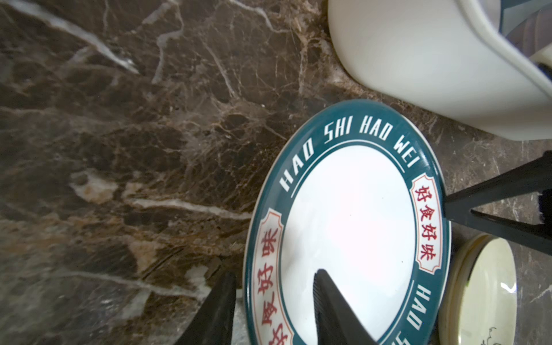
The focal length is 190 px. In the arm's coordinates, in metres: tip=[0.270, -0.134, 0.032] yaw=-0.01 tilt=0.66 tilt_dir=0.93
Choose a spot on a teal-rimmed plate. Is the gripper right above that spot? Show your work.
Teal-rimmed plate: at (348, 214)
Spot straight below the gripper: (269, 281)
Error right in the picture: about 0.064 m
Error up in the picture: about 0.026 m
Picture right, in the arm's axes = (cos(yaw), sin(yaw)) = (cos(-0.01), sin(-0.01)) = (1.000, -0.010)
Picture up, in the arm's axes = (-sin(yaw), cos(yaw)) = (0.010, 1.000)
Move = error right * picture right + error up * picture up = 0.064 * (1.000, -0.010) + 0.026 * (0.010, 1.000) = (0.064, 0.025) m
Goal = tip + move = (0.270, -0.134) + (0.064, 0.025) = (0.334, -0.109) m
Length of the move = sqrt(0.064^2 + 0.025^2) = 0.069 m
Lined up (within 0.02 m)? 0.069 >= 0.02, so no
